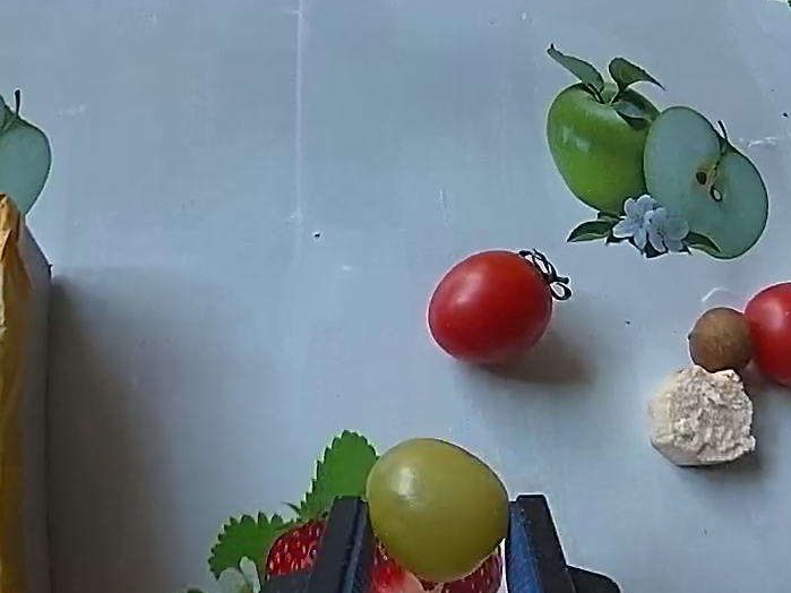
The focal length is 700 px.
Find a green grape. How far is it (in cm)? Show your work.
Pixel: (436, 496)
Edges: (383, 455), (485, 557)
Span in the image = sqrt((485 - 383)**2 + (557 - 455)**2) = 144 px
Real span ~ 2.5 cm
Distance from the camera = focal length * real span / span in the image = 700 * 2.5 / 144 = 12.2 cm
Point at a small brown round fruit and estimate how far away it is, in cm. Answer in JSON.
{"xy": [719, 337], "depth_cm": 19.7}
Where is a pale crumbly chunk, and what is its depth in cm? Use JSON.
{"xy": [699, 414], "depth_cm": 18.9}
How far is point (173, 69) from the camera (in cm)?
20.5
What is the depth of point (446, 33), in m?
0.229
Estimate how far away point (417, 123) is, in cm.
21.8
